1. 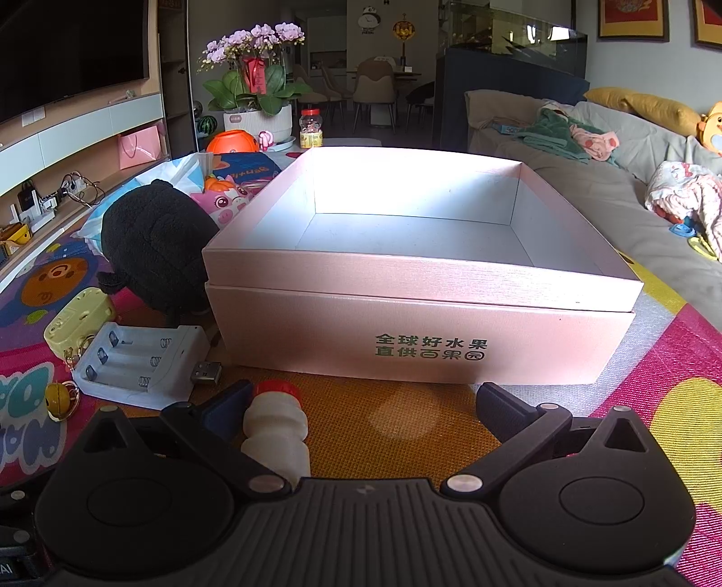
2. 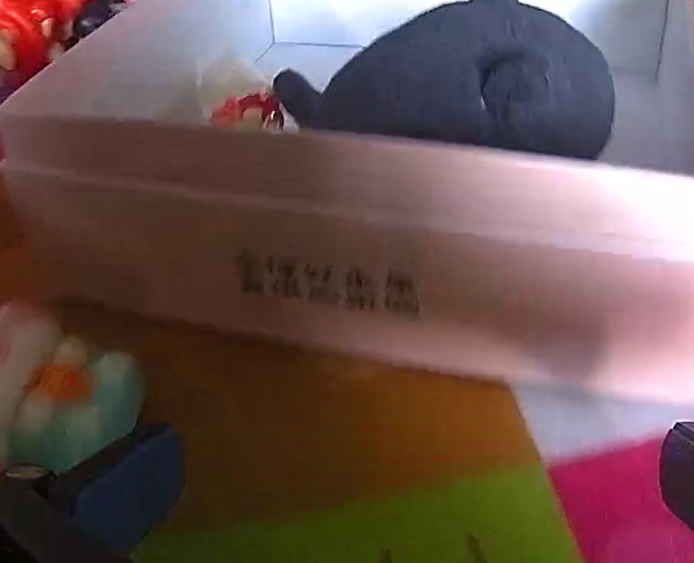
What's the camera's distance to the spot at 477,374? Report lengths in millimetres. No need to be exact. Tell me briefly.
195 mm, roughly.
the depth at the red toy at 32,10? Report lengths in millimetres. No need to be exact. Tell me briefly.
357 mm or so.
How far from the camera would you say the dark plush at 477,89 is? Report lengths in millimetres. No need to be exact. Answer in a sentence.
It's roughly 181 mm from the lens.
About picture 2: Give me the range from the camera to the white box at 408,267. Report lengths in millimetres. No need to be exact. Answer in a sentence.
The depth is 177 mm.
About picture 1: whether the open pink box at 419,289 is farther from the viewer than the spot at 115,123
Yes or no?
No.
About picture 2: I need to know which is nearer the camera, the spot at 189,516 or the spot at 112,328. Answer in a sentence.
I'd say the spot at 189,516.
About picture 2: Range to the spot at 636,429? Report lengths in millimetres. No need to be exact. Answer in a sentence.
It's roughly 178 mm from the lens.
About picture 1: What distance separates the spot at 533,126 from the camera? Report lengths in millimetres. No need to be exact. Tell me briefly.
1194 mm from the camera.
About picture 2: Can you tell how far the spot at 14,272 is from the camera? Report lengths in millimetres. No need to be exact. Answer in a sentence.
I'd estimate 247 mm.
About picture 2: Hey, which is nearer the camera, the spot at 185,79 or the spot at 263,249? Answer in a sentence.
The spot at 263,249 is in front.
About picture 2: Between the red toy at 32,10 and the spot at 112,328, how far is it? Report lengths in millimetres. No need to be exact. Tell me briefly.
Roughly 232 mm.
